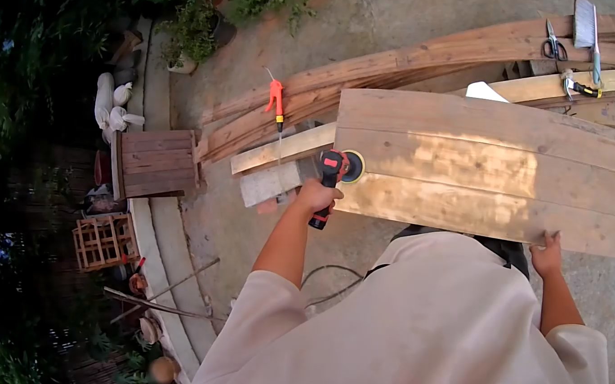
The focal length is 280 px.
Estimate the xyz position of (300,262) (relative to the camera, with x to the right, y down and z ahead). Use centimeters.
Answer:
(-1.5, 13.1, 51.1)

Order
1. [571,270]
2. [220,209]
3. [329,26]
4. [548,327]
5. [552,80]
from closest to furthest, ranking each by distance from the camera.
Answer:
[548,327]
[552,80]
[571,270]
[329,26]
[220,209]

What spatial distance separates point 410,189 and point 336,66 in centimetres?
47.2

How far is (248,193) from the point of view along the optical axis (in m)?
1.304

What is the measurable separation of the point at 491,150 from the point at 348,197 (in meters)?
0.421

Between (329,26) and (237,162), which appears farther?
(329,26)

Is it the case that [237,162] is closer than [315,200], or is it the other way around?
[315,200]

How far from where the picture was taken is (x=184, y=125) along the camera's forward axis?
2.441 m

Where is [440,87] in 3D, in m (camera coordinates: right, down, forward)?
(0.685, -0.573, 1.288)

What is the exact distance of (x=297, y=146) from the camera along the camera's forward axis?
42.13 inches

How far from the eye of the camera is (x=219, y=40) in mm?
1928

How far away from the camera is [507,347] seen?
0.199m

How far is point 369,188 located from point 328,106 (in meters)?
0.336

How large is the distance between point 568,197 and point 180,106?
2.858 metres

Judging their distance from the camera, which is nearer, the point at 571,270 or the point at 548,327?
the point at 548,327

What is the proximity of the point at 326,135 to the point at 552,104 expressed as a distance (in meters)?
0.815

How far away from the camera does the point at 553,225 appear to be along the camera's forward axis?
1.589 feet

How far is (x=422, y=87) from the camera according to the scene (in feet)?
4.287

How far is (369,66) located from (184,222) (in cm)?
236.3

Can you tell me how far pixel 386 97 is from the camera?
729 mm

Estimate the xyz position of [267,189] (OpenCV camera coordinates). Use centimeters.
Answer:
(-18.0, -1.3, 124.2)

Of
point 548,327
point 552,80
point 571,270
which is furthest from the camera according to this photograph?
point 571,270

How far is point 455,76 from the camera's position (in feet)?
4.033
